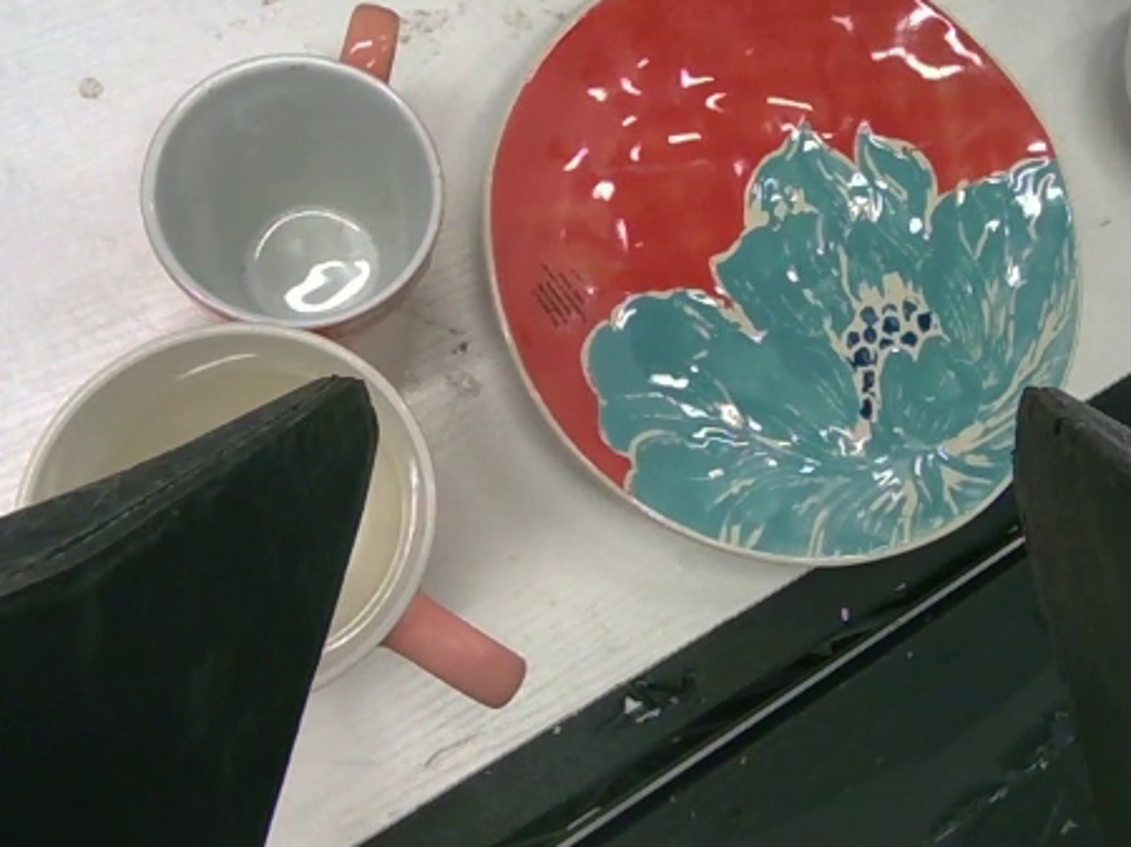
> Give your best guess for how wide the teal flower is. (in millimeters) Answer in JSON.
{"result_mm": 158}
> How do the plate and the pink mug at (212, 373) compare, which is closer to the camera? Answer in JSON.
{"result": "pink mug"}
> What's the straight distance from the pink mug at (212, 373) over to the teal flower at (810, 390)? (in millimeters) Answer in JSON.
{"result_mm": 196}
